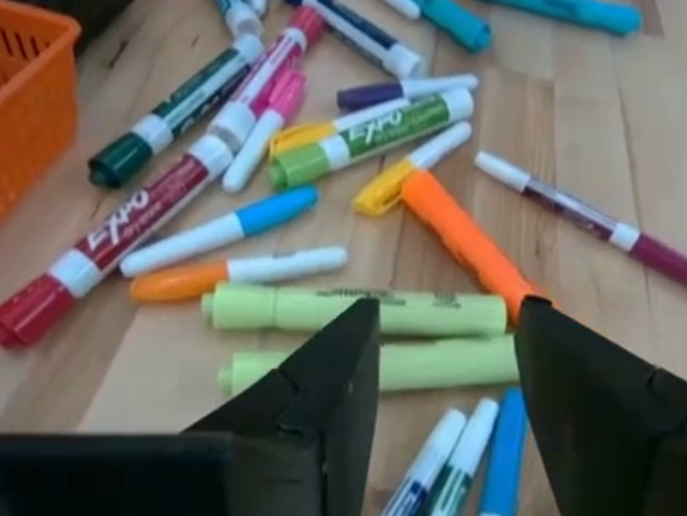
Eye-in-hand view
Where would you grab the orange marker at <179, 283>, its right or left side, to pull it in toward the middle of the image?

right

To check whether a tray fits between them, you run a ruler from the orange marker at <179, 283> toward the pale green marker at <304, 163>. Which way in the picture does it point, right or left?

right

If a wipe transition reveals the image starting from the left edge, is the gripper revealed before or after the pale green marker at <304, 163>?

after

